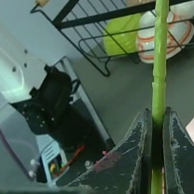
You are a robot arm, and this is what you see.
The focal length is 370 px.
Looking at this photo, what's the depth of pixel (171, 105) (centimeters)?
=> Somewhere near 58.0 cm.
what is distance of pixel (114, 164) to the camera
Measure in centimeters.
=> Depth: 9.2 cm.
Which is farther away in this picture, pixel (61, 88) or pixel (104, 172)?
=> The more distant is pixel (61, 88).
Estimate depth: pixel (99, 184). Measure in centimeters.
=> Roughly 8.0 cm from the viewpoint.
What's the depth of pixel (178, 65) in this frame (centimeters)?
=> Depth: 63.0 cm.
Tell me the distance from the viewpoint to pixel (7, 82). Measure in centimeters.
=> 55.4 cm.
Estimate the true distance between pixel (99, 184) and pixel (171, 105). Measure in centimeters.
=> Around 51.4 cm, point to point.
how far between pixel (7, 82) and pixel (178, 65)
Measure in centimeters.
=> 28.1 cm or so.
